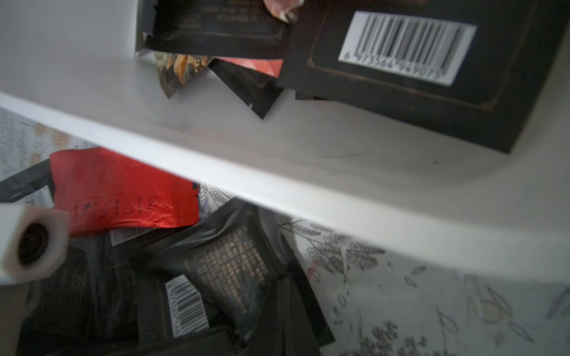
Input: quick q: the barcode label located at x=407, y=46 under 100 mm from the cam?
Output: yes
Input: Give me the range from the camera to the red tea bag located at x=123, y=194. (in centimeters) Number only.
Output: 11.3
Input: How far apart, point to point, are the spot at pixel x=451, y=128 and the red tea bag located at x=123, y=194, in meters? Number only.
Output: 0.152
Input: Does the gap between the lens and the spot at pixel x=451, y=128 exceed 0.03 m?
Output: yes
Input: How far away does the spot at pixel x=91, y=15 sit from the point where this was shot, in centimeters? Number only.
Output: 12.6
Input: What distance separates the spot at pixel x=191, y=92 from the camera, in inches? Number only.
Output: 5.0
